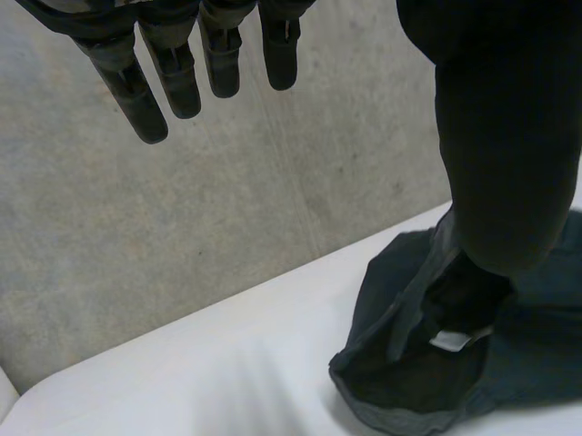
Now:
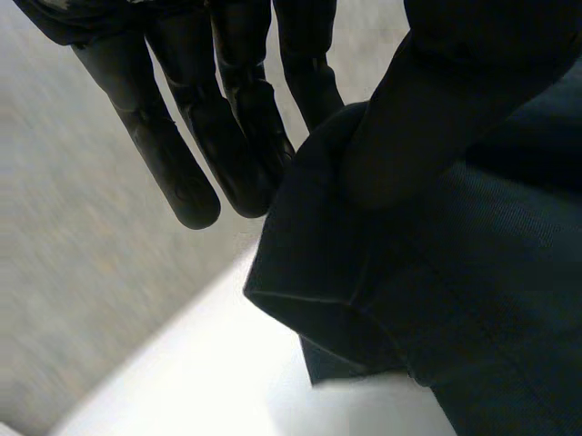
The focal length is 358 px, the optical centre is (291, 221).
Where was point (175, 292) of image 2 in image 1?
[184, 296]
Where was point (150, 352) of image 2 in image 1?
[143, 345]
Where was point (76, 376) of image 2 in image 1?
[72, 341]
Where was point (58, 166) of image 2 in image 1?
[126, 153]
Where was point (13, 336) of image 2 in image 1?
[33, 286]
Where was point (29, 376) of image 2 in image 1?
[33, 326]
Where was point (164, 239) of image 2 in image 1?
[192, 245]
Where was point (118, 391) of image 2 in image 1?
[102, 371]
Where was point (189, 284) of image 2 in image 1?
[199, 293]
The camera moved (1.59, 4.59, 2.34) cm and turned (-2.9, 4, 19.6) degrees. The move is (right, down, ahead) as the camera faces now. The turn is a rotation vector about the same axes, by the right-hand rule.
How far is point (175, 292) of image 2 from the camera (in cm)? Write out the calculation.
Same point in image 1: (184, 296)
Lens distortion: small
Without the rotation = (184, 296) rotated by (2.9, -4, -19.6) degrees = (187, 315)
Shift in y = 315 - 292 = 23 px
Pixels from centre = 315 - 221 = 94 px
Depth = (focal length * move down - pixels from centre * move ahead) / shift = (358 * 4.59 - 94 * 2.34) / 23 = (1643.22 - 219.96) / 23 = 1423.26 / 23 = 61.9 cm
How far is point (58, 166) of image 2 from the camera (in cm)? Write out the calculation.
Same point in image 1: (126, 153)
Lens distortion: small
Without the rotation = (126, 153) rotated by (2.9, -4, -19.6) degrees = (77, 198)
Shift in y = 198 - 166 = 32 px
Pixels from centre = 198 - 221 = -23 px
Depth = (focal length * move down - pixels from centre * move ahead) / shift = (358 * 4.59 - (-23) * 2.34) / 32 = (1643.22 - (-53.82)) / 32 = 1697.04 / 32 = 53.0 cm
